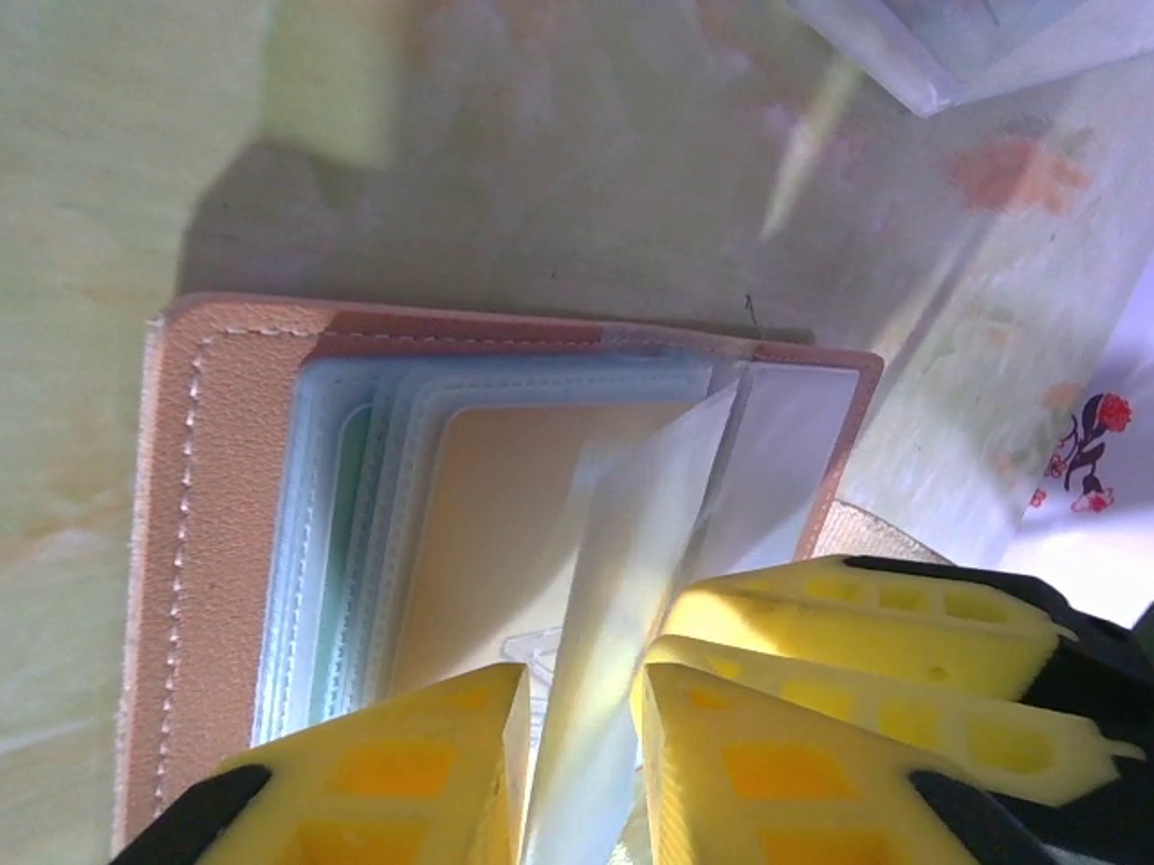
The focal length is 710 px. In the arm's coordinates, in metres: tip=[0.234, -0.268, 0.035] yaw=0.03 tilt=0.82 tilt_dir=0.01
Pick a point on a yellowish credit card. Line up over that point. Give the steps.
Yellowish credit card: pixel (505, 523)
Where the gripper would land: (525, 608)
Offset right in the picture ~ -0.002 m
Offset up in the picture ~ 0.017 m
Picture right, in the arm's axes = (cos(yaw), sin(yaw)) = (cos(0.03), sin(0.03)) = (1.000, 0.030)
Picture up, in the arm's axes = (-sin(yaw), cos(yaw)) = (-0.030, 1.000)
Move = offset right * picture right + offset up * picture up = -0.002 * (1.000, 0.030) + 0.017 * (-0.030, 1.000) = (-0.003, 0.017) m
New position = tip + move = (0.234, -0.268) + (-0.003, 0.017) = (0.231, -0.251) m
Distance to move = sqrt((-0.003)**2 + 0.017**2) = 0.017 m
Already lined up (within 0.02 m)? 0.017 < 0.02, so yes
